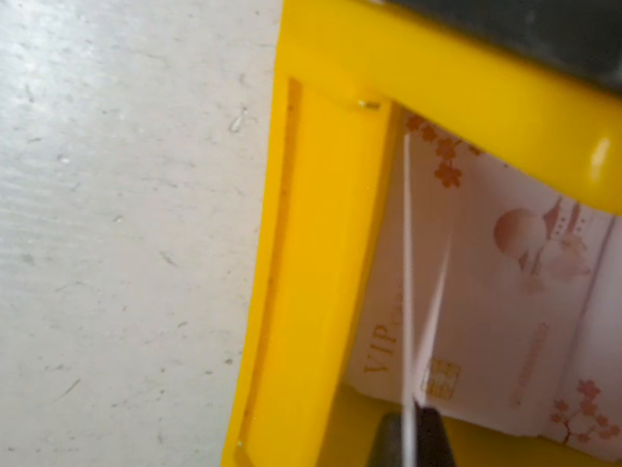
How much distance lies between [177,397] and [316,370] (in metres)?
0.088

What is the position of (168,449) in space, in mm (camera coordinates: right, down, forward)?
(-43, 62, 193)

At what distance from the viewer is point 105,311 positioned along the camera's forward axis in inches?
6.66

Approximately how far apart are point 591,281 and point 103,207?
126 mm

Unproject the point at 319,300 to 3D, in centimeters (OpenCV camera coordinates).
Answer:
(0.2, 1.1, 10.2)

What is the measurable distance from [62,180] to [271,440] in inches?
3.20

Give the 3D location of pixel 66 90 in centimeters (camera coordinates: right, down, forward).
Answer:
(-5.7, -3.3, 13.8)

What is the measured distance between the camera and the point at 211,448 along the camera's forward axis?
192 mm

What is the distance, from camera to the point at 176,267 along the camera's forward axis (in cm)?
15.9

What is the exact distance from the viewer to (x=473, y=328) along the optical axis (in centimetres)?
13.2

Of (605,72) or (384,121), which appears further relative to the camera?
(384,121)

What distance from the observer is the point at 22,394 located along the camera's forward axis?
0.188 meters

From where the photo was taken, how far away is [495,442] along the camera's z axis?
0.481 feet

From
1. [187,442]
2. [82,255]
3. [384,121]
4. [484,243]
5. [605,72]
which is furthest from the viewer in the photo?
[187,442]

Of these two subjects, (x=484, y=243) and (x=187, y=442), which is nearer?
(x=484, y=243)

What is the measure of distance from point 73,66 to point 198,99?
0.096 ft

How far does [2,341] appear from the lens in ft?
0.584

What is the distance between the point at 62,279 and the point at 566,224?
13.5 centimetres

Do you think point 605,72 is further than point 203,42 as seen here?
No

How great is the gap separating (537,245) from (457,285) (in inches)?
0.84

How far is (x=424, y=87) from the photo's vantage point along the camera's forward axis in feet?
0.202

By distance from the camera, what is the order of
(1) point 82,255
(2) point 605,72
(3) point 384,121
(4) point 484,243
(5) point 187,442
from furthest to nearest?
(5) point 187,442 → (1) point 82,255 → (4) point 484,243 → (3) point 384,121 → (2) point 605,72

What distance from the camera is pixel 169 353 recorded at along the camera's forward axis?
17.4 centimetres
